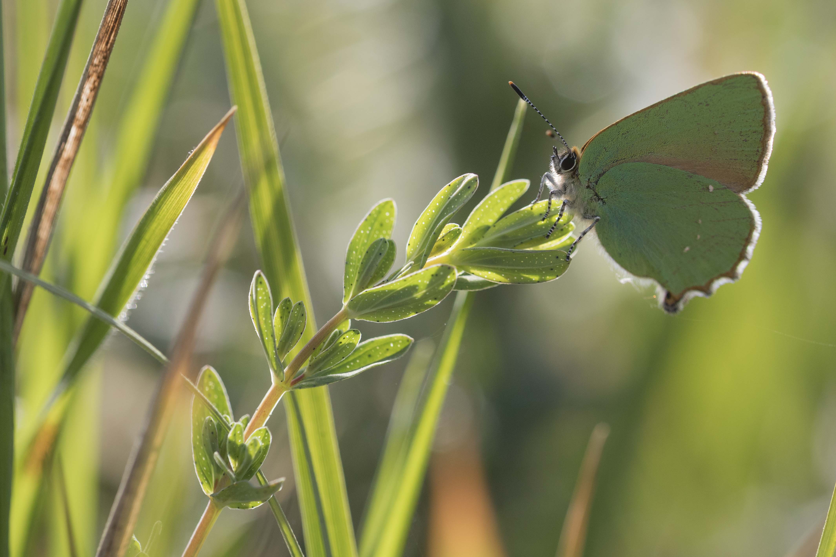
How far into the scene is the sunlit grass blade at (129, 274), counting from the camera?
Looking through the camera, the sunlit grass blade at (129, 274) is about 5.7 cm away.
